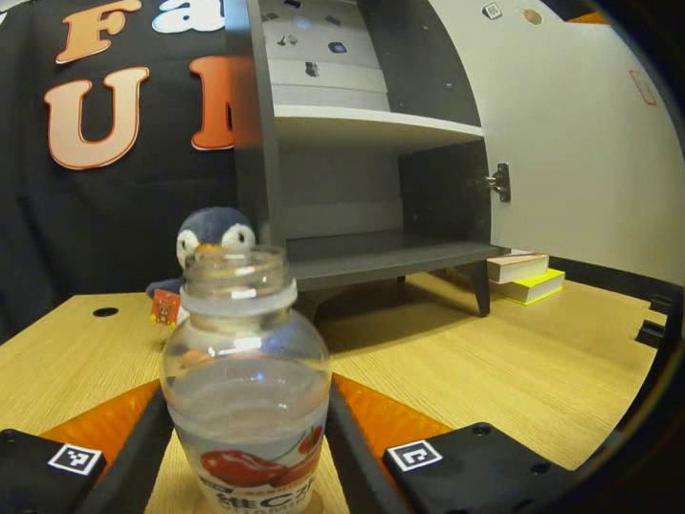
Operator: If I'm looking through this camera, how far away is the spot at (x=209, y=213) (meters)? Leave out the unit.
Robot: 0.34
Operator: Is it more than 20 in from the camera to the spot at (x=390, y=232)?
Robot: Yep
